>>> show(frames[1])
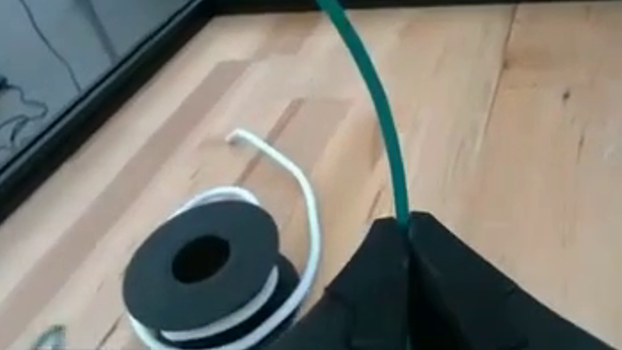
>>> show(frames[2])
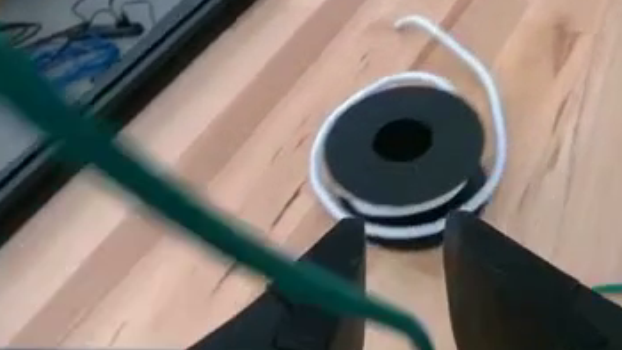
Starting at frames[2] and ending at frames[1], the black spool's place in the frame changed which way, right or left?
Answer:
left
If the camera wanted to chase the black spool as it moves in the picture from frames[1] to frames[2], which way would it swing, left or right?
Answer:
right
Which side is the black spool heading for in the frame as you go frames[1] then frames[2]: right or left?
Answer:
right
